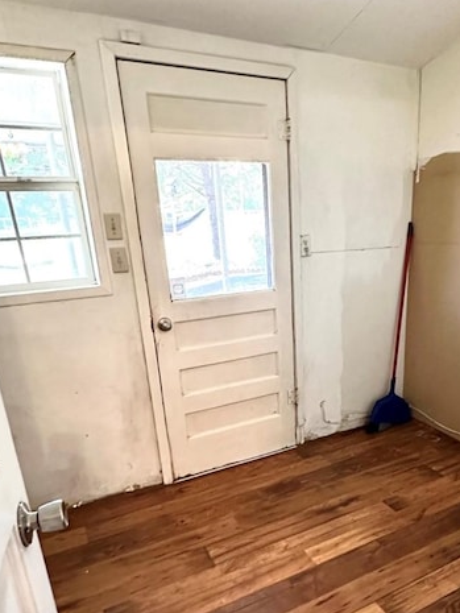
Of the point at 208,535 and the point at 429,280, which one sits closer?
the point at 208,535

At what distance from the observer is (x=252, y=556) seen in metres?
1.77

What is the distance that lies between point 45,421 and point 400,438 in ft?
6.58

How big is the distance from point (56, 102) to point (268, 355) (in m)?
1.49

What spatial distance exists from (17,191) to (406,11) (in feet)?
6.19

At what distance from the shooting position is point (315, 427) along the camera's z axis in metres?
2.75

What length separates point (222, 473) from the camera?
2466mm

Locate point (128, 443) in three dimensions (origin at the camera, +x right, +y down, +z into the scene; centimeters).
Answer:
(-51, 72, 233)

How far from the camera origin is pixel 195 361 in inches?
93.7

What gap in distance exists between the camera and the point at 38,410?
216cm

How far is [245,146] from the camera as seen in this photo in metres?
2.37

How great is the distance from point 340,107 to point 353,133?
0.15 metres

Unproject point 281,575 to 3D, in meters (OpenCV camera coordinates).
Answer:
(0.21, 1.07, 1.64)

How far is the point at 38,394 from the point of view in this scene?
7.07 ft

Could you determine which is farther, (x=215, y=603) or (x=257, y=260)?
(x=257, y=260)

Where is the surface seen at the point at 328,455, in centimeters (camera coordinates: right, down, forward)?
(60, 90, 254)

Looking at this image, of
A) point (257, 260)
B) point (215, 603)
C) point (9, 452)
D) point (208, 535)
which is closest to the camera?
point (9, 452)

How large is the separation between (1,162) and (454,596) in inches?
95.6

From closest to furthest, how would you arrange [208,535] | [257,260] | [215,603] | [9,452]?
[9,452] < [215,603] < [208,535] < [257,260]

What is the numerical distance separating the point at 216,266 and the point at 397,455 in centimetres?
148

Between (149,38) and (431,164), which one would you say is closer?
(149,38)

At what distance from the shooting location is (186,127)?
2270mm

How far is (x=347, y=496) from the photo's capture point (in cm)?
211
